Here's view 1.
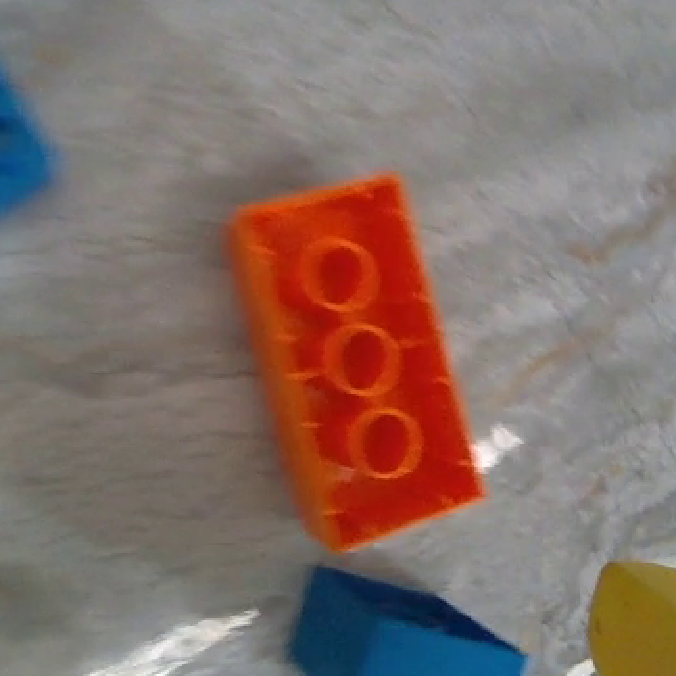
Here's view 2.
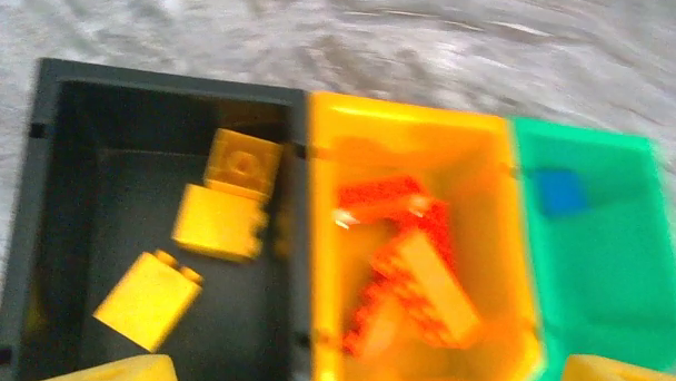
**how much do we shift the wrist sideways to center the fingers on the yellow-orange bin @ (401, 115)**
To line the gripper up with the yellow-orange bin @ (401, 115), it needs to move 19 mm to the right.

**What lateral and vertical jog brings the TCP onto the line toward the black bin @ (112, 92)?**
Relative to where the gripper currently aims, the black bin @ (112, 92) lies 118 mm to the left and 37 mm up.

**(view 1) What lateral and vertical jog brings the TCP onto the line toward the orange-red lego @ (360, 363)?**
Centering the claw on the orange-red lego @ (360, 363) means moving it 20 mm to the right and 3 mm up.

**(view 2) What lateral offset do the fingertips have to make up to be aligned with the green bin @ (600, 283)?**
With respect to the gripper tips, the lateral displacement of the green bin @ (600, 283) is 176 mm to the right.

